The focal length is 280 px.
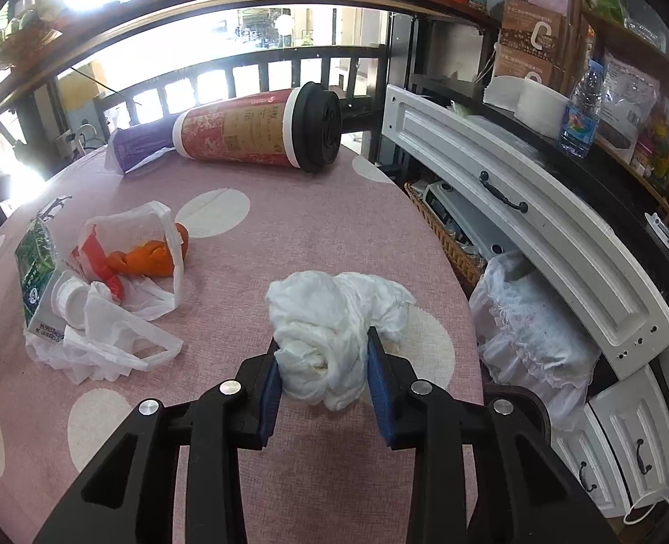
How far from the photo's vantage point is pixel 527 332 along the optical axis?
1.459 ft

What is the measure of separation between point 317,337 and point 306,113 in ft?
0.59

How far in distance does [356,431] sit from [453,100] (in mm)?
640

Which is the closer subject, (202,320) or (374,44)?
(202,320)

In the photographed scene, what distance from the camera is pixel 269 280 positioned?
177 millimetres

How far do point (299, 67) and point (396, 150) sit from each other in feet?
1.98

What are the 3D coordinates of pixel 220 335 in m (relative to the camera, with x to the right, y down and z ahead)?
(-0.066, 0.037, 0.150)

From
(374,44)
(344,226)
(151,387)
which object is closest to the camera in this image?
(151,387)

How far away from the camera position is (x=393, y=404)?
0.07m

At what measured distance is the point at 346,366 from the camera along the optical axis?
3.93 inches

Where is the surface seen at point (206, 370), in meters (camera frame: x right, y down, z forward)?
(-0.070, 0.055, 0.135)

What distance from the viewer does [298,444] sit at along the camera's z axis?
11.4 centimetres

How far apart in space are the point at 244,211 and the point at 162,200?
3.96 inches

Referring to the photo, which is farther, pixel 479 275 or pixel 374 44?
pixel 374 44

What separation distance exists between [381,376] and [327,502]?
0.248ft

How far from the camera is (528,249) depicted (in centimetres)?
38.8

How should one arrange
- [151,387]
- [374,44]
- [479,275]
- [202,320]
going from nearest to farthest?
[151,387]
[202,320]
[479,275]
[374,44]

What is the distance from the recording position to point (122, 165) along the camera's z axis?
0.26 meters

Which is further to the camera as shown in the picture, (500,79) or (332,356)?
(500,79)

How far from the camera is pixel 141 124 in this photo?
23.1cm

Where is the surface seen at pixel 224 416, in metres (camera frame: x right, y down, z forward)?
(-0.029, 0.039, 0.063)

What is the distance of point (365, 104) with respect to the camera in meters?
1.17

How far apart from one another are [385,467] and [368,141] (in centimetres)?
147.8
